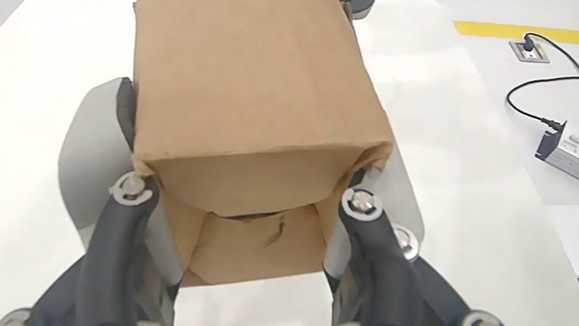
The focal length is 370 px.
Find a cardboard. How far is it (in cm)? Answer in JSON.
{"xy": [259, 108], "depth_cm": 10.1}
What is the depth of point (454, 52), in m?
0.464
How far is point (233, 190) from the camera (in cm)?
10.3
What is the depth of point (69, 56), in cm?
42.8
